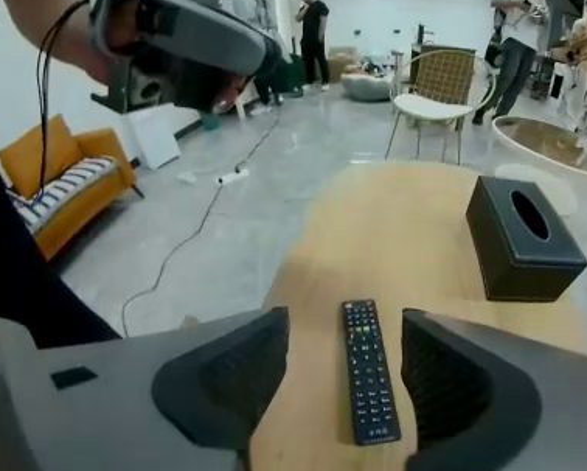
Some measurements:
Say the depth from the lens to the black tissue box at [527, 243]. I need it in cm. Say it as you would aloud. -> Twenty-one centimetres
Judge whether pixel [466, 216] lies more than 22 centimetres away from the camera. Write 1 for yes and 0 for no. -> 1
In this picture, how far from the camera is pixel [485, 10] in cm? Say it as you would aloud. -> Two hundred thirteen centimetres
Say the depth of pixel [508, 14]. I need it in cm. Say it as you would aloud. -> Eighty-nine centimetres
